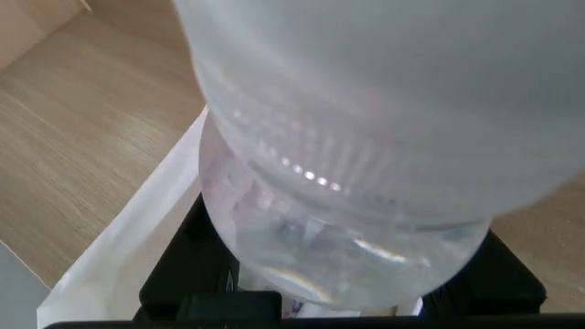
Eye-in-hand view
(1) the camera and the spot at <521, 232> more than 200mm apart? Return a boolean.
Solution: true
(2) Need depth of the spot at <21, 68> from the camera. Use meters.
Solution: 0.460
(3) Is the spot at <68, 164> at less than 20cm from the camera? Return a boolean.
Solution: false
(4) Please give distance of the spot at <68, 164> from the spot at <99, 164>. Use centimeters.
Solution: 4.1
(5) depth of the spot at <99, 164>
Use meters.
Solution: 0.355
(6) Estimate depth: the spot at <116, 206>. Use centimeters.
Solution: 32.3
